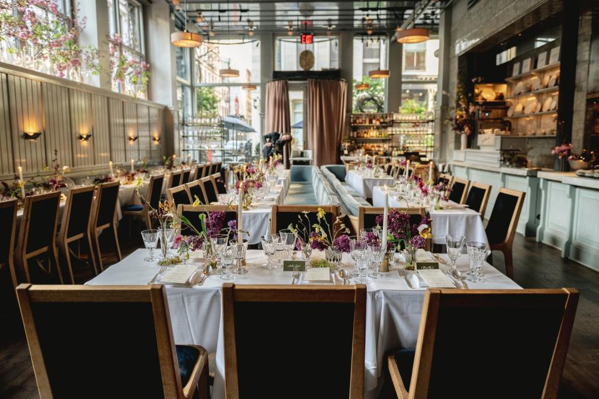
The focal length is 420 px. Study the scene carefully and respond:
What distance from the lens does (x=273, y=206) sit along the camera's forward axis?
2918 millimetres

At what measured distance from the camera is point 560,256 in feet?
16.5

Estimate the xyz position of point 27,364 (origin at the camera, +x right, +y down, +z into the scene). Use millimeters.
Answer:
(-1672, 1011, 2582)

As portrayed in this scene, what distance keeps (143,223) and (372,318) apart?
5969mm

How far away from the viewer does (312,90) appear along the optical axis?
1323 cm

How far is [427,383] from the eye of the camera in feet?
4.41

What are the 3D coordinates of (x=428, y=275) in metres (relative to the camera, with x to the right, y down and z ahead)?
(0.62, 0.36, 2.02)

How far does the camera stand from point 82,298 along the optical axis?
4.06 feet

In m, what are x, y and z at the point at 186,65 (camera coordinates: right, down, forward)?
(-3.80, -4.50, 14.19)

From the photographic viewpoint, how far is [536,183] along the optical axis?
5.92 metres

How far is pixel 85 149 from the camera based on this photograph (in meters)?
7.82

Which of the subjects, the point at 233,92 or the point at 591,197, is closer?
the point at 591,197

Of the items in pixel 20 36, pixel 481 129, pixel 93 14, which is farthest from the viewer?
pixel 481 129

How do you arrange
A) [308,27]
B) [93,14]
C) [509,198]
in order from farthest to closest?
1. [308,27]
2. [93,14]
3. [509,198]

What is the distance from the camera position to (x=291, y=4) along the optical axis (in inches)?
431

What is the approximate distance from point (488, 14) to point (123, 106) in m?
7.81

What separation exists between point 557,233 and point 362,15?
9.15 metres

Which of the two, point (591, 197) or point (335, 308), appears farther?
point (591, 197)

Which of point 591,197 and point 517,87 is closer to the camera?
point 591,197

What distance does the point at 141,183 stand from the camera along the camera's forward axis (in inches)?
250

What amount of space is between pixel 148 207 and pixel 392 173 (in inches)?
200

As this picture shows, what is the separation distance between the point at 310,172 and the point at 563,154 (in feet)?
16.8

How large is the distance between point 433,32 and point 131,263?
44.6 ft
